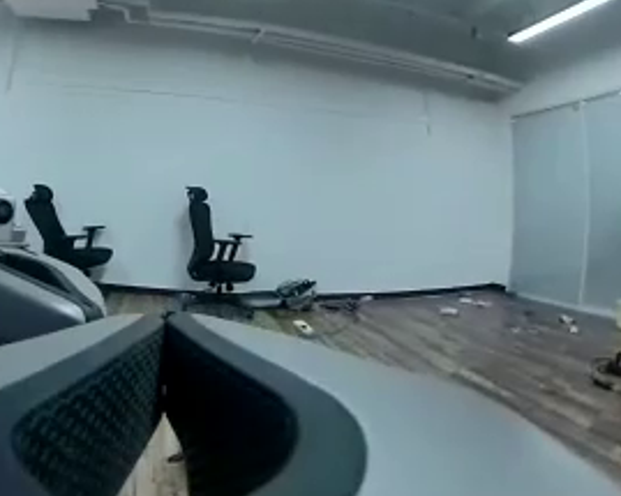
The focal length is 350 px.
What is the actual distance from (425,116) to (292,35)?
2311 millimetres

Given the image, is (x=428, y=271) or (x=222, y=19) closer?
(x=222, y=19)

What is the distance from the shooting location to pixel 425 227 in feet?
15.981

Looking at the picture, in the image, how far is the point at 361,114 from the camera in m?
4.263

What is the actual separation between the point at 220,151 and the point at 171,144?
540 mm

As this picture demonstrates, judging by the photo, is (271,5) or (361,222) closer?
(271,5)

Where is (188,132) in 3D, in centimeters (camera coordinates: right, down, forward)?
(-125.3, -120.8, 342.0)

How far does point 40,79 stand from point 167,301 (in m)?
2.816

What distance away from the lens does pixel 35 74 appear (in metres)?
2.589

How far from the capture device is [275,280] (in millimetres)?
4088

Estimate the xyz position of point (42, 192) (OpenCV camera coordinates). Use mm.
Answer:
(-2530, -418, 2677)

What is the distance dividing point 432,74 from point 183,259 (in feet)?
12.960

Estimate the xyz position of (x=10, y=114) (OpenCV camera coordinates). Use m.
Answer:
(-3.089, -1.294, 2.547)

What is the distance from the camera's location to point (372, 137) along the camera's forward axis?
436.4 cm

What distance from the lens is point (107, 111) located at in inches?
118.65

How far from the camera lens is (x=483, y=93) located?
5.167 metres

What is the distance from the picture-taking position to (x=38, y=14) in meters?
2.296

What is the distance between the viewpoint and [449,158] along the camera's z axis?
492.8cm

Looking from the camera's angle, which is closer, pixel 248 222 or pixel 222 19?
pixel 222 19

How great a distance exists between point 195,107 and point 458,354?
11.337 feet

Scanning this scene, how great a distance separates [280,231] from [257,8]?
257.6cm
